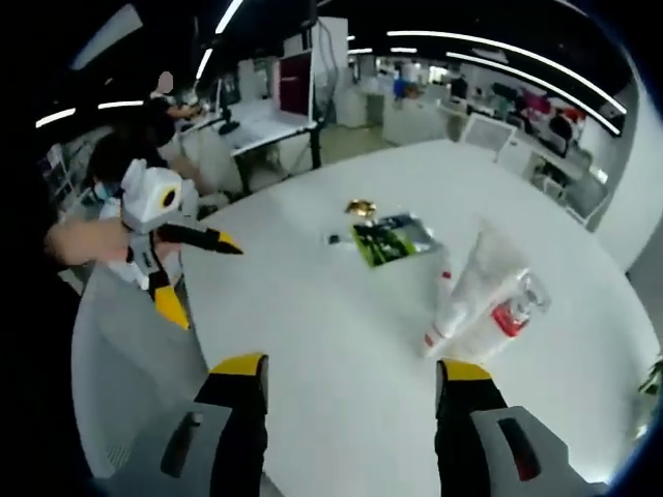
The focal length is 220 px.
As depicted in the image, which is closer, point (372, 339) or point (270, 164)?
point (372, 339)

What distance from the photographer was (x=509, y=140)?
120.8cm

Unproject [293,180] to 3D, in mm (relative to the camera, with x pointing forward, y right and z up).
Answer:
(580, -146, 222)

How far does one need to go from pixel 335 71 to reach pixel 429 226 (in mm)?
3792

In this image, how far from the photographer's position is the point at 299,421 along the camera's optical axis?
208 mm

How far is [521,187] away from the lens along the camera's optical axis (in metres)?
0.62

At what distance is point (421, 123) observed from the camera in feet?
7.20

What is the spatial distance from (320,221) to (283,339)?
10.17 inches

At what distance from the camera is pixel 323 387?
24.0cm

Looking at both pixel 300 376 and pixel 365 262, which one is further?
pixel 365 262

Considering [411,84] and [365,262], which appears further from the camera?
[411,84]

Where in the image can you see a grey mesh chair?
(135, 353)

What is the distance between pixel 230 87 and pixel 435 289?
477.5 centimetres

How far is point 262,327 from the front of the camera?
0.29 metres

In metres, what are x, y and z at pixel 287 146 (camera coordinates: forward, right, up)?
(1.697, -0.510, 0.989)

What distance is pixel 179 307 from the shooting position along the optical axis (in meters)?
0.17

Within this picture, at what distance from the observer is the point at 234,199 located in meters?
1.60

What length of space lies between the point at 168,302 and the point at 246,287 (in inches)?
7.17
